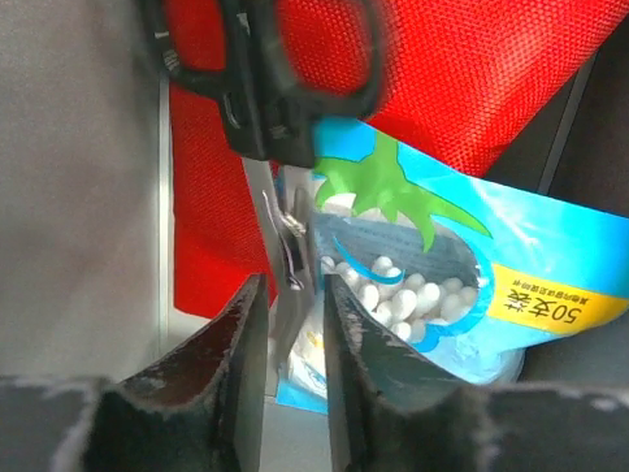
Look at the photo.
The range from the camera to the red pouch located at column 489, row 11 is 4.3 inches.
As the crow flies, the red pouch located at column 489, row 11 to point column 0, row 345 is 5.4 inches.
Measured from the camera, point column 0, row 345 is 4.7 inches away.
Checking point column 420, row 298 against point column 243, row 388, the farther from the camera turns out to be point column 420, row 298.
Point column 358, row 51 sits 4.6 inches from the camera.
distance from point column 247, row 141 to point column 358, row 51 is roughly 1.4 inches
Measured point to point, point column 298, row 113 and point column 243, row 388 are 2.7 inches apart.
